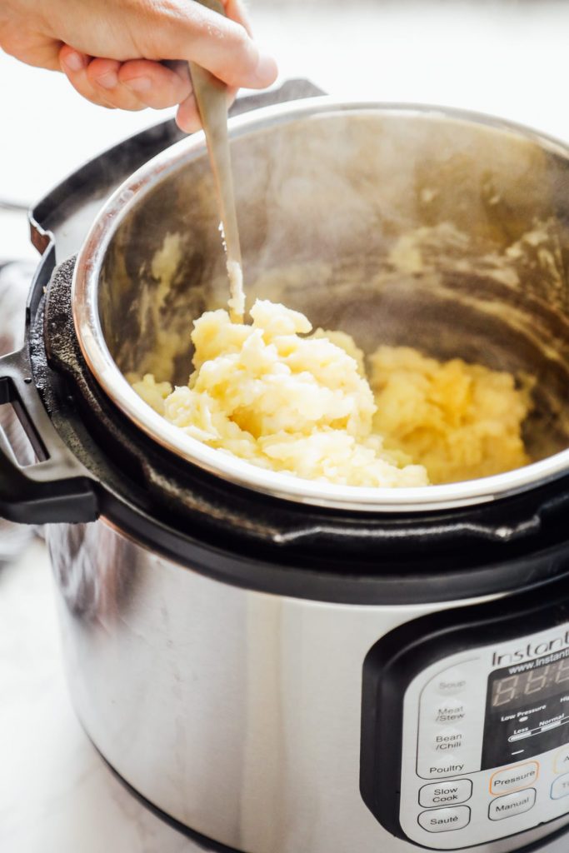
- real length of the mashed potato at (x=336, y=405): 17.2 cm
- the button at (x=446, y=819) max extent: 2.0 cm
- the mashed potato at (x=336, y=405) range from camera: 59.6 cm
